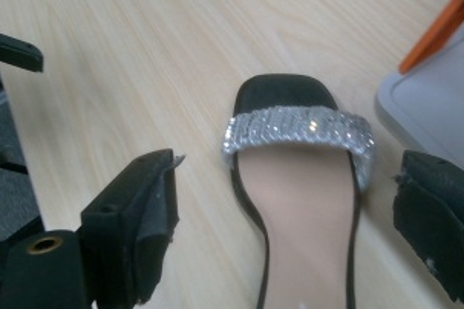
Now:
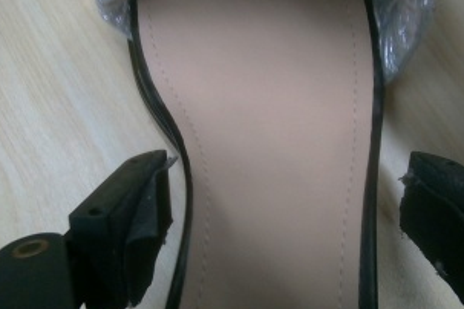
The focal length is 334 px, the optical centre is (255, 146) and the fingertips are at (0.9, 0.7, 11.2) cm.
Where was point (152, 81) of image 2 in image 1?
[241, 190]
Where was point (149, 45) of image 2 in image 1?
[244, 173]
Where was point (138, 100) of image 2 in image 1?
[233, 199]
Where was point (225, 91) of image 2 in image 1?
[280, 194]
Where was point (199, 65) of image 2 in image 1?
[266, 181]
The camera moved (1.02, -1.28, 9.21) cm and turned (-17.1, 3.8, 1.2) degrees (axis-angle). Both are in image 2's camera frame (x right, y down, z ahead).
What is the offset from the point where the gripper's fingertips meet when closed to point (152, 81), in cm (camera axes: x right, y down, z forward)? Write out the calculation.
Match in image 1: (241, 190)
Lens distortion: small
Corrected for the turn = (241, 190) rotated by (17.1, -3.8, -1.2) degrees = (218, 90)
Disparity in x = 218 - 152 = 66 px
Pixels from centre = 218 - 255 = -37 px
Depth = (focal length * move right - pixels from centre * move ahead) / disparity = (334 * 1.02 - (-37) * 9.21) / 66 = (340.68 - (-340.77)) / 66 = 681.45 / 66 = 10.3 cm
Right of the camera = (x - centre x) * depth / focal length = (152 - 255) * 10.3 / 334 = -3.2 cm
Down from the camera = (y - centre y) * depth / focal length = (81 - 146) * 10.3 / 334 = -2.0 cm
From the fingertips = (right, down, depth) - fingertips = (-3.2, -2.0, 10.3) - (0.9, 0.7, 11.2) = (-4.1, -2.7, -0.9) cm
If I closed now, would that point be between the fingertips? no
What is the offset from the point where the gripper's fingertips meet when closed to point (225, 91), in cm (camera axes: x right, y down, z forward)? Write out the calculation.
Match in image 1: (280, 194)
Lens distortion: small
Corrected for the turn = (280, 194) rotated by (17.1, -3.8, -1.2) degrees = (258, 93)
Disparity in x = 258 - 225 = 33 px
Pixels from centre = 258 - 255 = 3 px
Depth = (focal length * move right - pixels from centre * move ahead) / disparity = (334 * 1.02 - 3 * 9.21) / 33 = (340.68 - 27.63) / 33 = 313.05 / 33 = 9.5 cm
Right of the camera = (x - centre x) * depth / focal length = (225 - 255) * 9.5 / 334 = -0.9 cm
Down from the camera = (y - centre y) * depth / focal length = (91 - 146) * 9.5 / 334 = -1.6 cm
From the fingertips = (right, down, depth) - fingertips = (-0.9, -1.6, 9.5) - (0.9, 0.7, 11.2) = (-1.8, -2.3, -1.7) cm
If I closed now, would that point be between the fingertips? no
